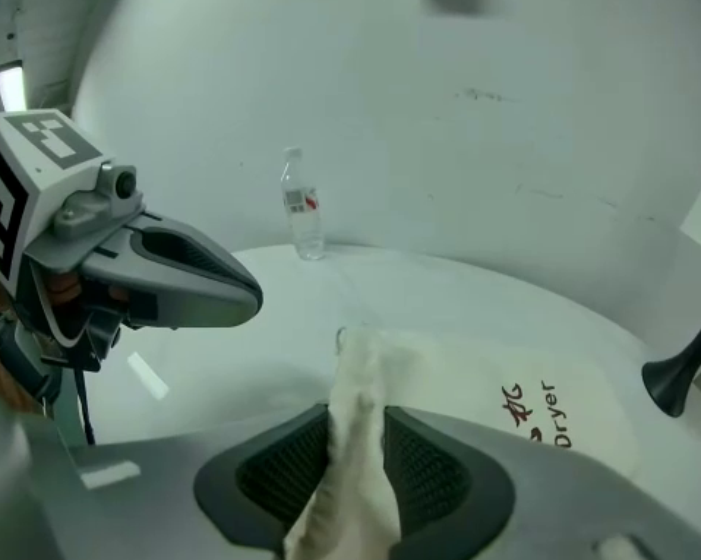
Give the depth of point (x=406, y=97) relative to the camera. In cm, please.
32.9 centimetres
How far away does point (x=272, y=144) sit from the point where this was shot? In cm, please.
48.4 centimetres
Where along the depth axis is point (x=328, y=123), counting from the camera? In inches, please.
16.2 inches
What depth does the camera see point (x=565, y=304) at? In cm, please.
28.9 centimetres
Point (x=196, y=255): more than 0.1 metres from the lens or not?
Yes
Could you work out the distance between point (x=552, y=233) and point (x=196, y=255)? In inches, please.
20.5 inches
